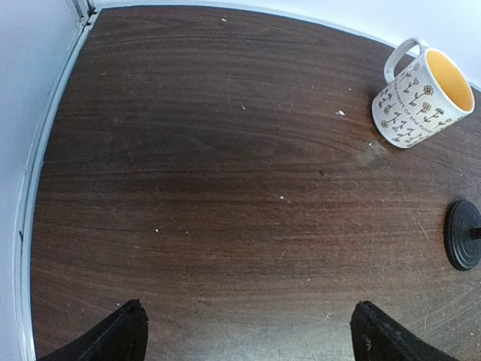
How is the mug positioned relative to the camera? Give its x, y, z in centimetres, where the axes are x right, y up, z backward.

19.1, 9.6, -20.5

